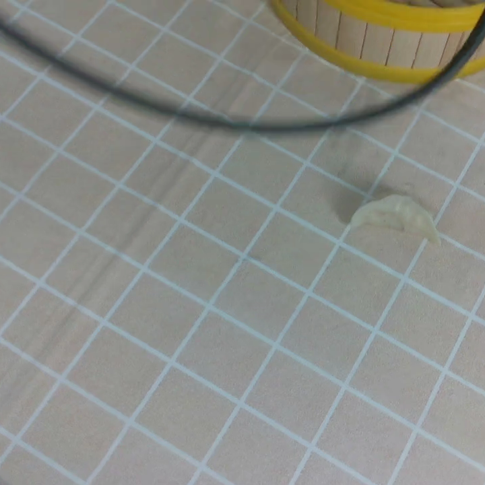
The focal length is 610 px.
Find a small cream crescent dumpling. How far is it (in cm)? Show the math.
Position in the image: (396, 213)
Edges: (360, 208), (433, 222)
Size in the image = sqrt((433 - 360)^2 + (222 - 208)^2) = 74 px
True size ≈ 4.8 cm
Depth = focal length * true size / size in the image = 610 * 4.8 / 74 = 39.6 cm
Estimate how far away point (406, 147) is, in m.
0.433
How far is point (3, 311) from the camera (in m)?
0.376
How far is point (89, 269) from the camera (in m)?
0.389
